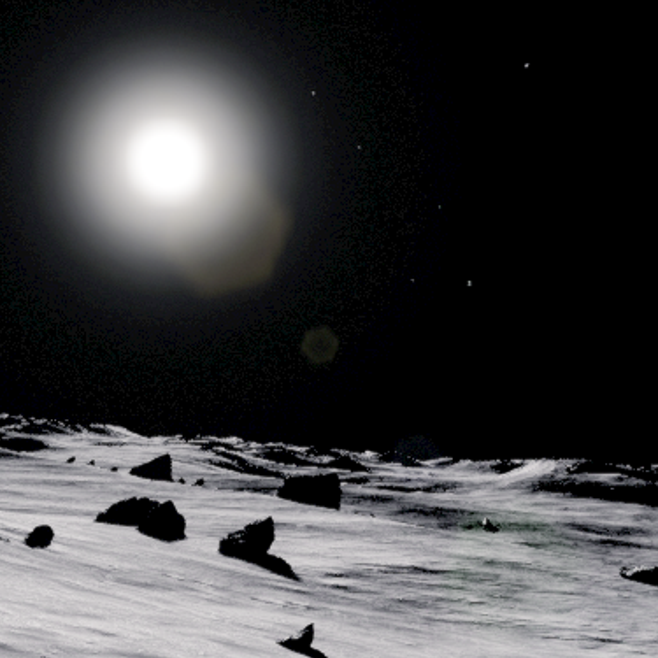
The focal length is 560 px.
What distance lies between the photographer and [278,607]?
1514 cm

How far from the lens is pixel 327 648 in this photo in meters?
10.8

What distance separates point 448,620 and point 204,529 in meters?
29.9

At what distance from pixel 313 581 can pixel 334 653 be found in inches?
516

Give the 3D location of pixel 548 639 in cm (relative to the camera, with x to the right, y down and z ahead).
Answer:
(741, 1057, 1732)

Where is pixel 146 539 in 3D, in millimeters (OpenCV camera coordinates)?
(-9248, 11022, 28110)

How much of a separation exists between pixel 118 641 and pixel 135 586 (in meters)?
7.03

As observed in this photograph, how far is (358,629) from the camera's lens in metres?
14.2

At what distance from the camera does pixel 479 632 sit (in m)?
16.7

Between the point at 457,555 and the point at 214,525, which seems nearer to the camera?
the point at 457,555

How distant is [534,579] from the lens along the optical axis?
30.8m

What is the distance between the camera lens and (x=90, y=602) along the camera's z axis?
371 inches

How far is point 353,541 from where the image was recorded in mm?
40642

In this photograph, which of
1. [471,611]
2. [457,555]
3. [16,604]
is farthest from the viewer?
[457,555]

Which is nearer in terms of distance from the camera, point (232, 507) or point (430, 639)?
point (430, 639)

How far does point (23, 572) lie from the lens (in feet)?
36.2

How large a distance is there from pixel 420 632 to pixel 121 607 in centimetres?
918

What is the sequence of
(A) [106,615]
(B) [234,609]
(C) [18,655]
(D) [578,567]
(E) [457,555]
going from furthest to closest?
(D) [578,567] → (E) [457,555] → (B) [234,609] → (A) [106,615] → (C) [18,655]

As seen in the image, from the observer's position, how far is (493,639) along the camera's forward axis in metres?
15.9

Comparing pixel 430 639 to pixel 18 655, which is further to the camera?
pixel 430 639

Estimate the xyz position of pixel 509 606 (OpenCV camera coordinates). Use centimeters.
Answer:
(782, 1212, 2246)

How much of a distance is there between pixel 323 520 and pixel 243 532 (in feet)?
103

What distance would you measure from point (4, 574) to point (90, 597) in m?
1.65
